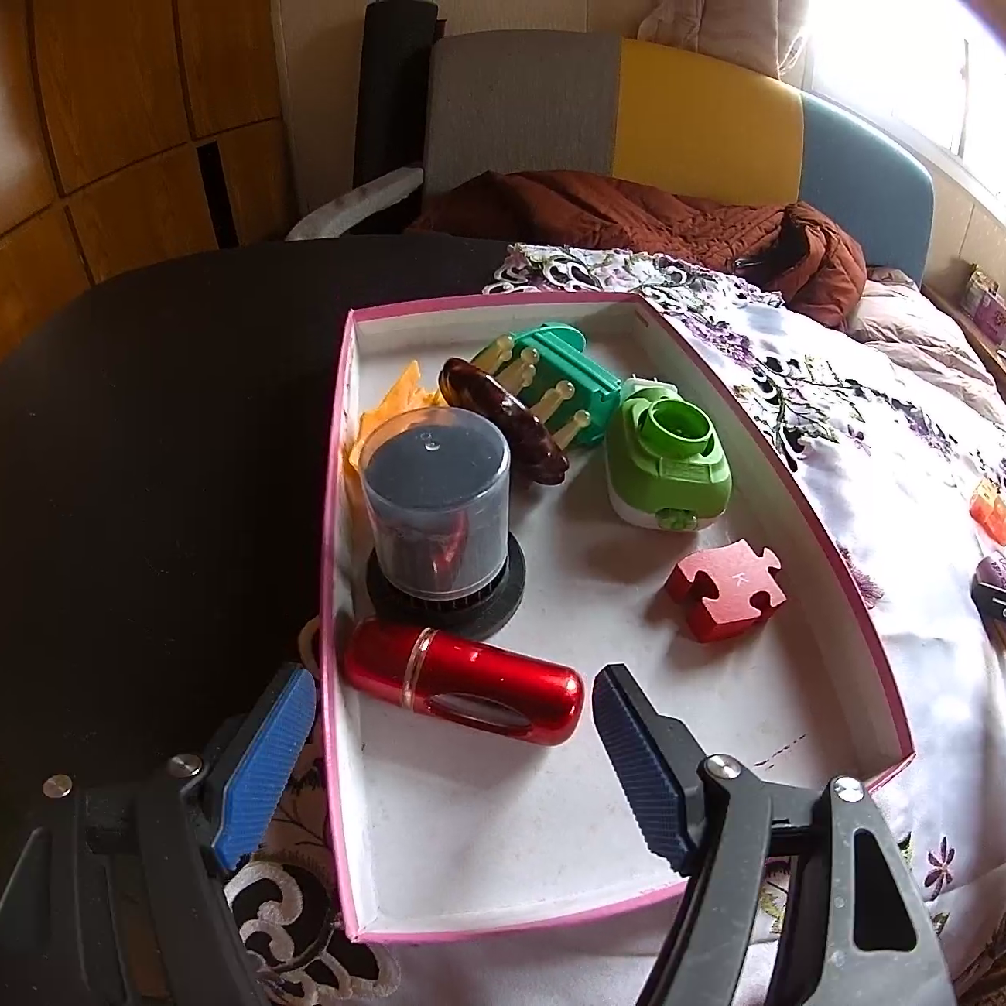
1. The red metal cylinder: which way does the pink-rimmed box at 850,588 have to move to get there, right or left?
left
2. Is the width of the red metal cylinder larger than 40 millimeters?
no
